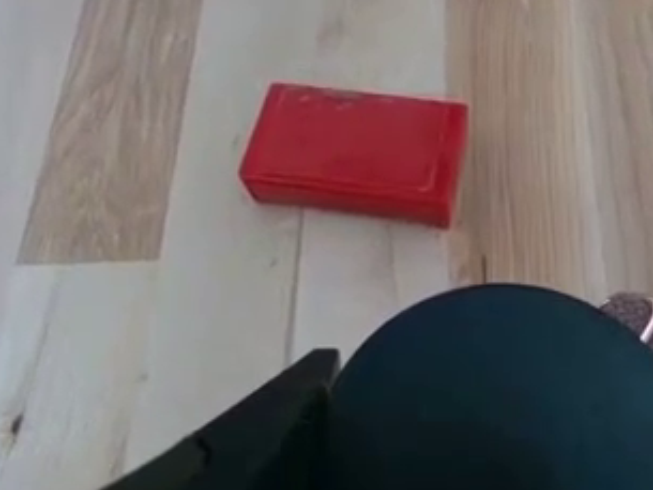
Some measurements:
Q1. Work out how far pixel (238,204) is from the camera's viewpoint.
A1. 221 millimeters

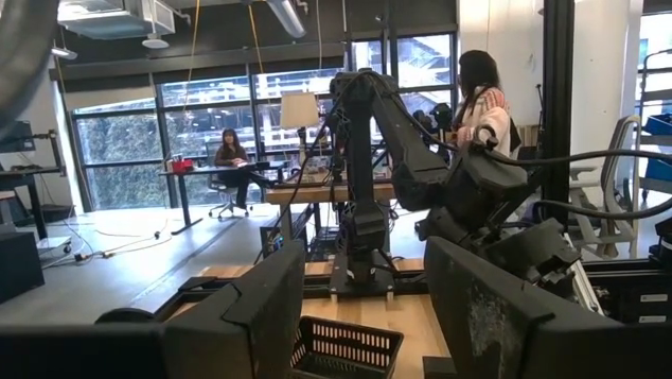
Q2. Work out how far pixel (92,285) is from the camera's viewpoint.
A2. 3042 millimeters

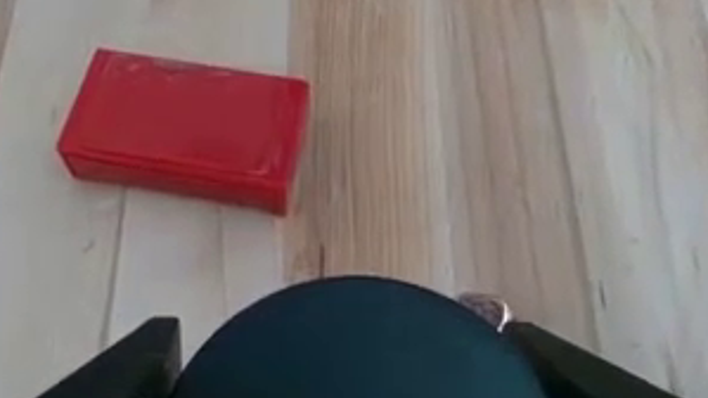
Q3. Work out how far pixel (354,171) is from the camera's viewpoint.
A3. 214 millimeters

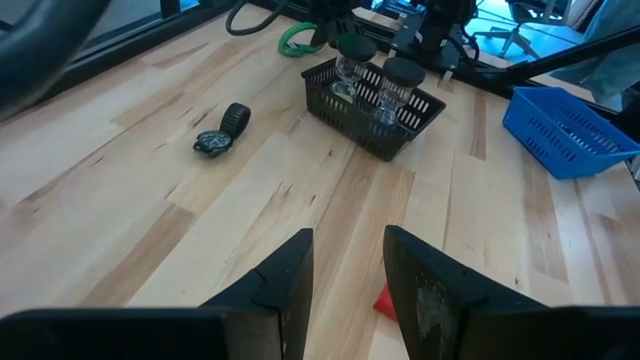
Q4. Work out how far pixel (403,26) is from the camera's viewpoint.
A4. 631 millimeters

